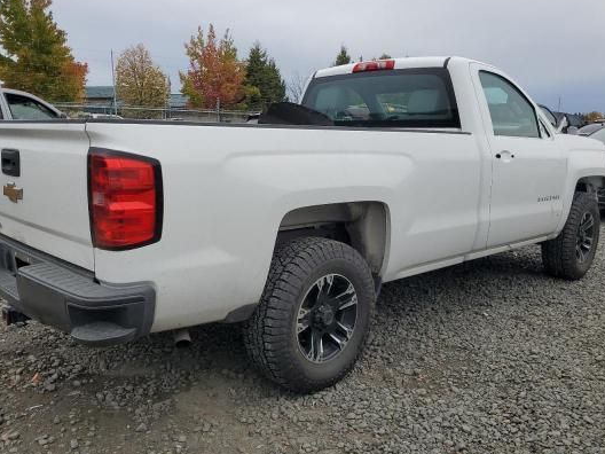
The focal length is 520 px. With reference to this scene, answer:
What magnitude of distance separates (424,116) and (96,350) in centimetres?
274

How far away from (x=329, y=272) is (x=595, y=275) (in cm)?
380

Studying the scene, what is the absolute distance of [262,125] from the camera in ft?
7.72

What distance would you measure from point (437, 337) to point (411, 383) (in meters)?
0.72

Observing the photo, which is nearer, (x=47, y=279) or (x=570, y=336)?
(x=47, y=279)

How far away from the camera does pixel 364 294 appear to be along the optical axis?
9.53 feet

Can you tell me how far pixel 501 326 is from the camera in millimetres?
3880

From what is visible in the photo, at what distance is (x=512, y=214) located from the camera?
3935mm

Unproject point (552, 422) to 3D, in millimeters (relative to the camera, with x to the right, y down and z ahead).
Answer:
(1243, 970, 2628)

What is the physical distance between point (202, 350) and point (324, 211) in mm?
1222

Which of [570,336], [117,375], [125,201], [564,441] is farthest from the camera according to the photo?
[570,336]

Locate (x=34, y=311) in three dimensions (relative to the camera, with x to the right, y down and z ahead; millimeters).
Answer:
(-1136, 357, 2187)

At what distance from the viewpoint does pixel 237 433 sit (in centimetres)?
249

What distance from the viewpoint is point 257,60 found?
37604mm

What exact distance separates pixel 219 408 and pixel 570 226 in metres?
3.69

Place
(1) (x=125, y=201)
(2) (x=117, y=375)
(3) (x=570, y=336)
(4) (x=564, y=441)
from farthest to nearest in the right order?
(3) (x=570, y=336) > (2) (x=117, y=375) > (4) (x=564, y=441) > (1) (x=125, y=201)

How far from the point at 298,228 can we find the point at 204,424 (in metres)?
1.13

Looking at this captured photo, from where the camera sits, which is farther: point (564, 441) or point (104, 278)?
point (564, 441)

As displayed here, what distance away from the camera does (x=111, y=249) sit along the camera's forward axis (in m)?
2.00

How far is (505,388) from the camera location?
9.71ft

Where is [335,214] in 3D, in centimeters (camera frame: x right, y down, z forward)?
(19, -7, 301)

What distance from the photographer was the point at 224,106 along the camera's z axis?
111 feet

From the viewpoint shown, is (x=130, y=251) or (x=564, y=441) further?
(x=564, y=441)
